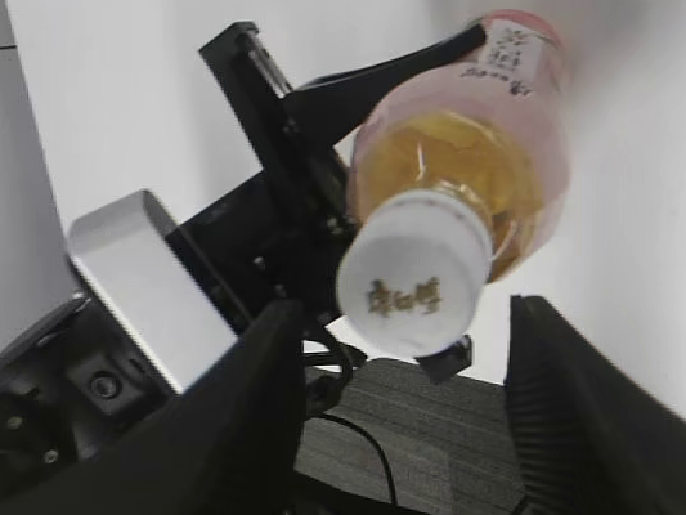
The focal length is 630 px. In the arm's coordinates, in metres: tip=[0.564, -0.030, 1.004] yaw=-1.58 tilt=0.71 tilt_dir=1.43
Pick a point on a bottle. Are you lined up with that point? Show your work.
Bottle: at (458, 177)
Spot straight below the gripper: (433, 326)
Gap right in the image ~ -0.017 m, ignoring height (the point only appears right of the landing spot because of the viewpoint)
Gap up in the image ~ 0.021 m
Image right, in the arm's axes = (cos(yaw), sin(yaw)) = (cos(-1.58), sin(-1.58)) = (-0.009, -1.000)
Image up, in the arm's axes = (-sin(yaw), cos(yaw)) = (1.000, -0.009)
Move = gap right * image right + gap up * image up = -0.017 * (-0.009, -1.000) + 0.021 * (1.000, -0.009) = (0.021, 0.017) m
New position = tip + move = (0.564, -0.030) + (0.021, 0.017) = (0.585, -0.013) m
Distance to move = sqrt(0.021**2 + 0.017**2) = 0.027 m
Lined up (within 0.02 m)? 0.027 >= 0.02, so no
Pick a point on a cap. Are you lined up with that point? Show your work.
Cap: at (413, 273)
Spot straight below the gripper: (433, 326)
Gap right in the image ~ -0.005 m
Gap up in the image ~ 0.010 m
Image right, in the arm's axes = (cos(yaw), sin(yaw)) = (cos(-1.58), sin(-1.58)) = (-0.009, -1.000)
Image up, in the arm's axes = (-sin(yaw), cos(yaw)) = (1.000, -0.009)
Move = gap right * image right + gap up * image up = -0.005 * (-0.009, -1.000) + 0.010 * (1.000, -0.009) = (0.010, 0.005) m
New position = tip + move = (0.564, -0.030) + (0.010, 0.005) = (0.574, -0.025) m
Distance to move = sqrt(0.010**2 + 0.005**2) = 0.011 m
Lined up (within 0.02 m)? 0.011 < 0.02, so yes
